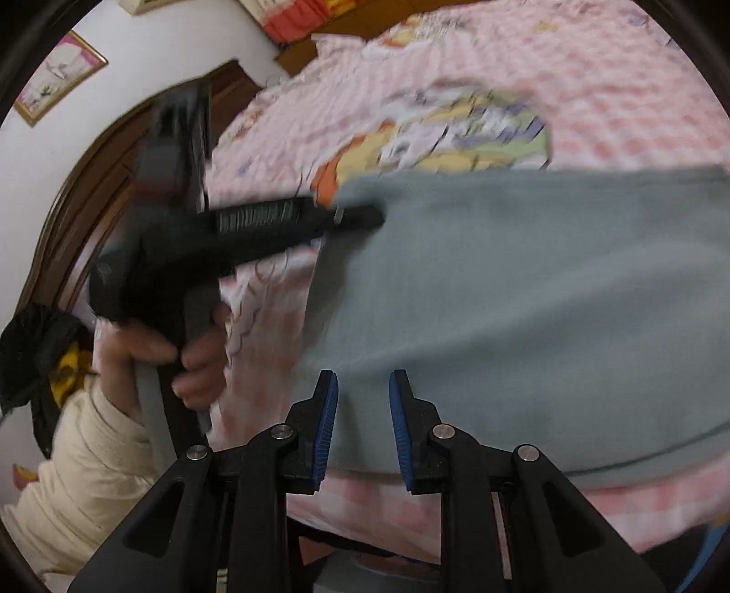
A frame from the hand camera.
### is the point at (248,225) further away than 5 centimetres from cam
yes

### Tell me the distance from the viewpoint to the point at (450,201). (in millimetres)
About 159 millimetres.

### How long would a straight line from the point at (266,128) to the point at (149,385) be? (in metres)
Around 0.739 metres.

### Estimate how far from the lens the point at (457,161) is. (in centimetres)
19.0 centimetres or so.

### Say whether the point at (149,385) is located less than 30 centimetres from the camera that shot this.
yes

